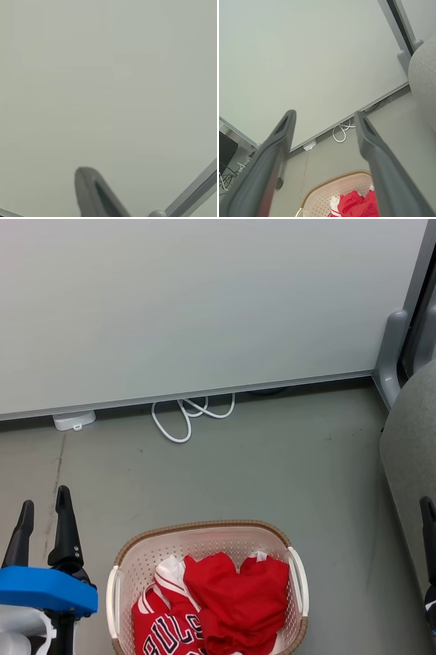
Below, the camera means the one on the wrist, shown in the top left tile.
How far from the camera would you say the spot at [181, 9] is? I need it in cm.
about 68.4 cm

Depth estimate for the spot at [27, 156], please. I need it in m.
about 0.738 m

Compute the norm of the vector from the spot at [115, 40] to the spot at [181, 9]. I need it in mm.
about 122 mm

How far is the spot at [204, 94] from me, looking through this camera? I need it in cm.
about 77.8 cm

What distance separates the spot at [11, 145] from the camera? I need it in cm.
about 71.6 cm

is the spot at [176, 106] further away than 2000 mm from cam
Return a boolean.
false

